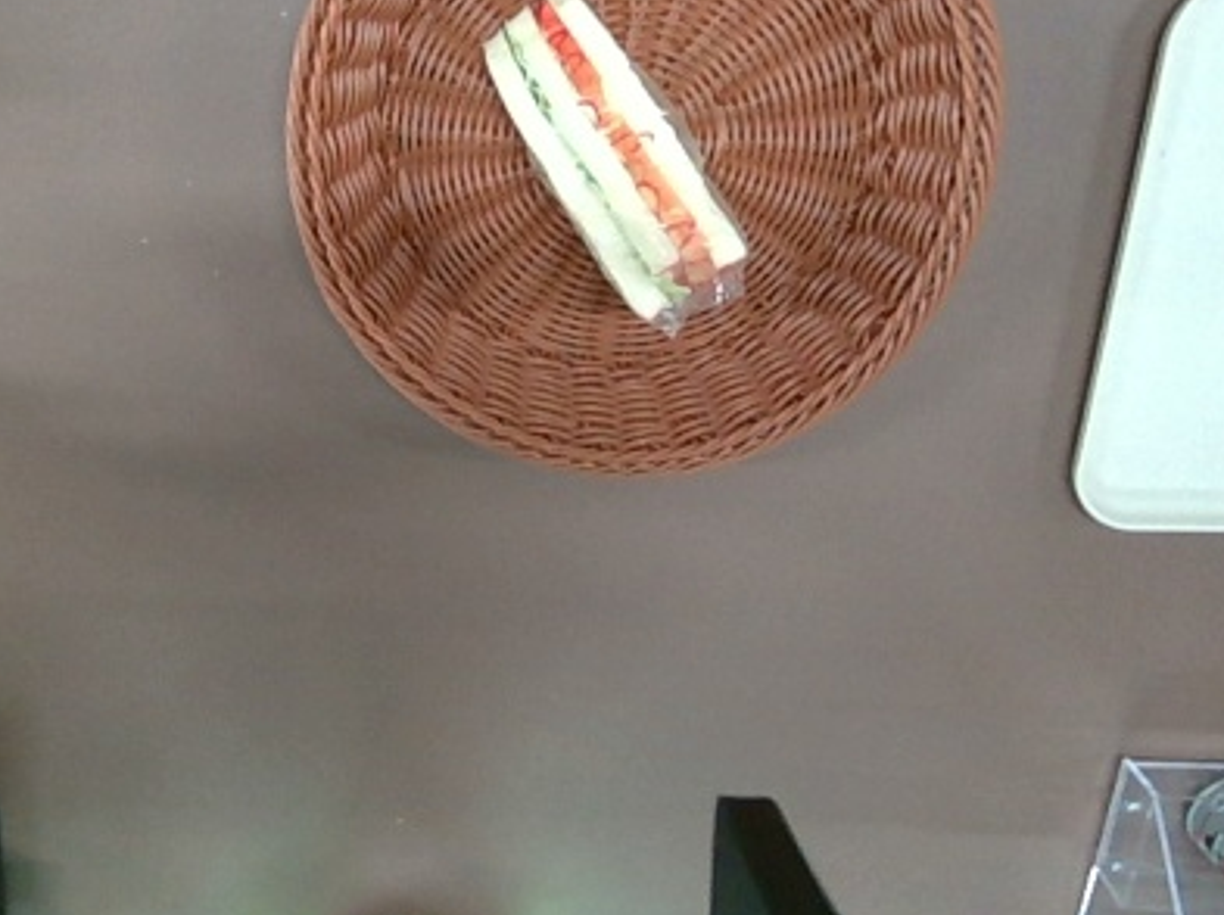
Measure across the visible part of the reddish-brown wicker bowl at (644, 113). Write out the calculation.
Physical size ≈ 28.8 cm
Endpoints: (291, 113), (998, 113)
Size in pixels = 998 − 291 = 707 px
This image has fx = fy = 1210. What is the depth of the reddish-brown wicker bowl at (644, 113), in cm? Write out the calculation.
Depth = focal length × physical size ÷ size in pixels = 1210 × 28.8 ÷ 707 = 49.3 cm
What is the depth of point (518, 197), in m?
0.549
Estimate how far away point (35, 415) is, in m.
0.611
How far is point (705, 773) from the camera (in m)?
0.680
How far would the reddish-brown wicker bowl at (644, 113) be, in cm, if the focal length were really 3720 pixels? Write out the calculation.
Depth = focal length × physical size ÷ size in pixels = 3720 × 28.8 ÷ 707 = 151.5 cm
